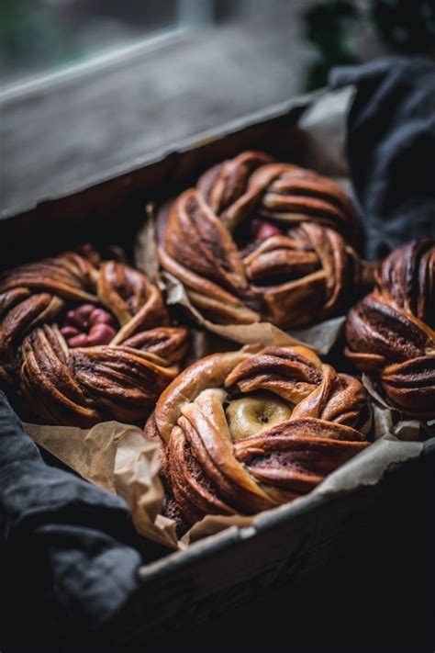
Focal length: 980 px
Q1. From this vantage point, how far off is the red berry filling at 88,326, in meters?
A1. Somewhere near 0.577 meters.

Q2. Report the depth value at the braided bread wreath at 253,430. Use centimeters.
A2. It's 51.8 centimeters away.

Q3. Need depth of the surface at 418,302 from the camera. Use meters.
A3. About 0.565 meters.

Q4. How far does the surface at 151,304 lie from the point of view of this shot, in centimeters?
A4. It's roughly 57.9 centimeters from the lens.

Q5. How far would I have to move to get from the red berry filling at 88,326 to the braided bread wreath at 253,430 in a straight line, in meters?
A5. Close to 0.124 meters.

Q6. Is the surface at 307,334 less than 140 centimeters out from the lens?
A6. yes

